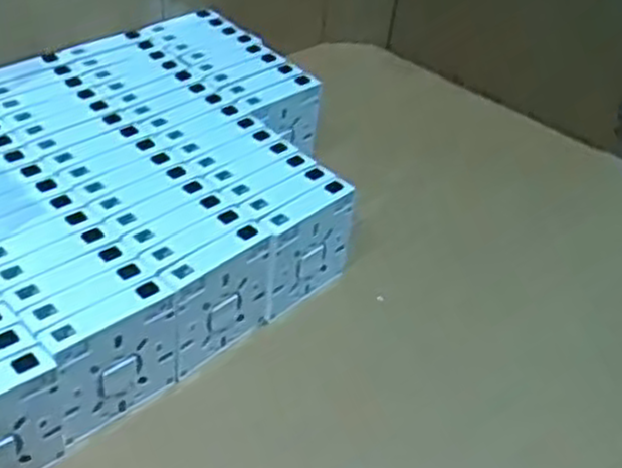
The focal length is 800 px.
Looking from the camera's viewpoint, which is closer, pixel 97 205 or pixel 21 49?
pixel 97 205

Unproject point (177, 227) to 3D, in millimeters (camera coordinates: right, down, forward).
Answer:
(-90, -4, 541)

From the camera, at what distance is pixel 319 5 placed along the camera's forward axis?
0.922 metres

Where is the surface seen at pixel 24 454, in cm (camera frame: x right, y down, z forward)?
(-16.6, 12.8, 46.2)

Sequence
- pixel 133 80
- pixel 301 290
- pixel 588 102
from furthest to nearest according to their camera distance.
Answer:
pixel 588 102 > pixel 133 80 > pixel 301 290

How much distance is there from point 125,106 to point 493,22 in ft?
1.639

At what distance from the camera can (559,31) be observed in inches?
33.38

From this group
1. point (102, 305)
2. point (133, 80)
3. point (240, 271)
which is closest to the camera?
point (102, 305)

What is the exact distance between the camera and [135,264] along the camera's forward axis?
508mm

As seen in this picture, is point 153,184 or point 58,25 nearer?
point 153,184

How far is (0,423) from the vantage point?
433 mm

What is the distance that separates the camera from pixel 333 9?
3.035 ft

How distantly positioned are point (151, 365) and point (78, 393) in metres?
0.053

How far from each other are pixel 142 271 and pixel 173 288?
0.024 meters

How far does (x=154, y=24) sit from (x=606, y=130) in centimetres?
45.7

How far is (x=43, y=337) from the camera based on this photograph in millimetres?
454

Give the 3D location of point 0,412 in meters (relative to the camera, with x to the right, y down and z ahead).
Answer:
(-0.167, 0.096, 0.429)

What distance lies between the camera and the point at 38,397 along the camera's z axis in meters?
0.442

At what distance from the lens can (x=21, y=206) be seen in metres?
0.540

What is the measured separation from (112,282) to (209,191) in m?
0.112

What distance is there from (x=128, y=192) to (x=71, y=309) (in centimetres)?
11.8

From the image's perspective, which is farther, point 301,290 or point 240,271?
point 301,290

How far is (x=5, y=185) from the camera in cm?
55.3
